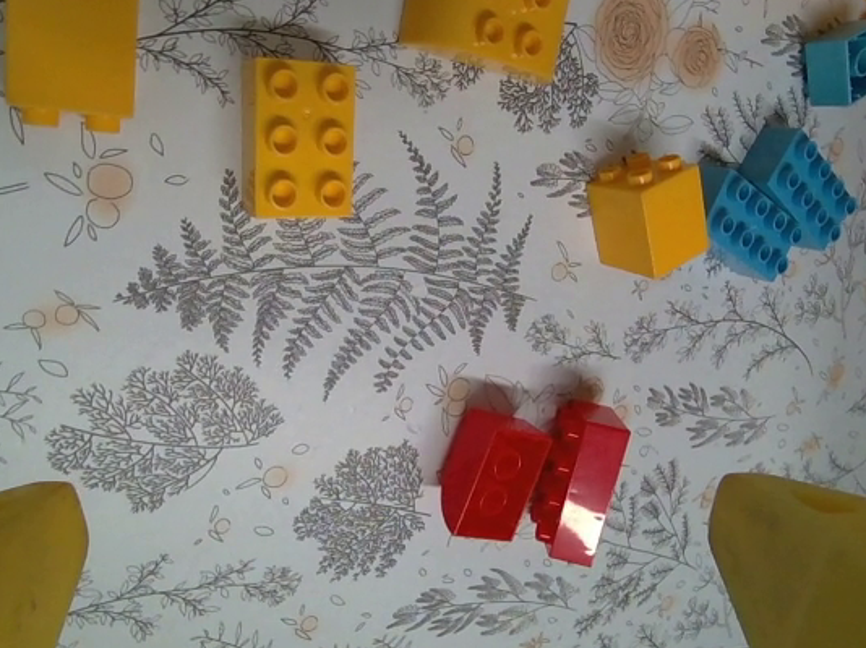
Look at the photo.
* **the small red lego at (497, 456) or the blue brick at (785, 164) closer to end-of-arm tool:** the small red lego
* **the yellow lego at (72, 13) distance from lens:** 16 centimeters
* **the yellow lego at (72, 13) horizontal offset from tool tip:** left by 8 centimeters
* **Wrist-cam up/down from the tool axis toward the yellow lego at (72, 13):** up
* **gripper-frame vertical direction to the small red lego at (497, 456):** down
